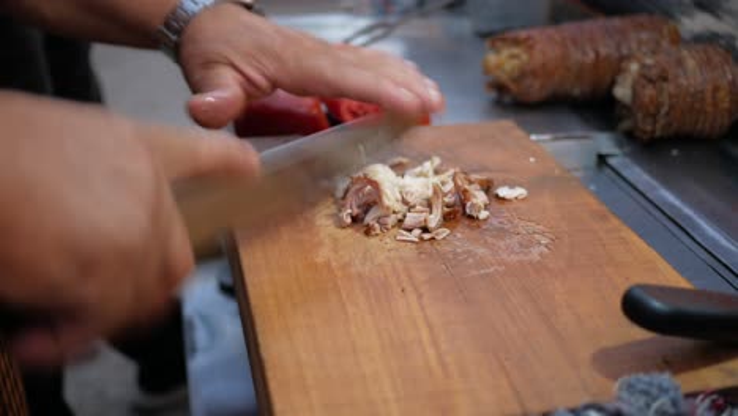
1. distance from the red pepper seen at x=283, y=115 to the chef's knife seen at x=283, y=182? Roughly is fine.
~22 centimeters
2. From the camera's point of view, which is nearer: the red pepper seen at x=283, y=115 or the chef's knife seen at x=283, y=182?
the chef's knife
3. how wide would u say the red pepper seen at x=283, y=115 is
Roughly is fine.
~4 centimeters
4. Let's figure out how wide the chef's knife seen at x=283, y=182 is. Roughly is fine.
~6 centimeters
